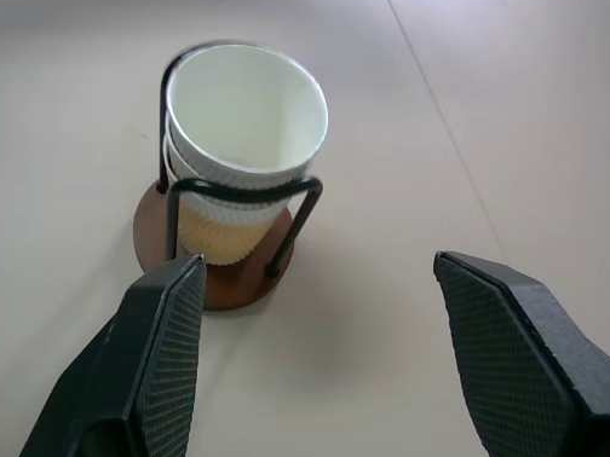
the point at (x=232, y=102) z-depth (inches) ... 9.5
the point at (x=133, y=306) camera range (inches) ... 2.9
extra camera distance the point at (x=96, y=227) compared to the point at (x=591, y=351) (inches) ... 8.9
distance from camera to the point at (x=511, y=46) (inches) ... 19.8
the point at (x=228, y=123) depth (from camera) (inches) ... 9.9
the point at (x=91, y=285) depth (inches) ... 10.9
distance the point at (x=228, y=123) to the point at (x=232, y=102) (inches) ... 0.6
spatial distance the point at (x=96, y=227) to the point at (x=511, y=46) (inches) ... 17.5
